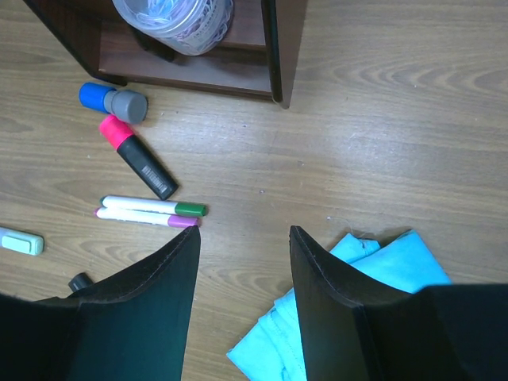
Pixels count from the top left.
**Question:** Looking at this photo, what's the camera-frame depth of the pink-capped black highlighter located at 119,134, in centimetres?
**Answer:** 32.4 cm

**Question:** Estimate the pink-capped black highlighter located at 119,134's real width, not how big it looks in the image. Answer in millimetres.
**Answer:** 27 mm

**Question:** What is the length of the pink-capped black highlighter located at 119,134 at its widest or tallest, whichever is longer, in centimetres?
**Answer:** 10.6 cm

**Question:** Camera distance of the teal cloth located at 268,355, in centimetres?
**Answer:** 31.5 cm

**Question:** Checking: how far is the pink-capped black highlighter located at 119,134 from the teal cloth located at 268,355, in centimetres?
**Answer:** 27.5 cm

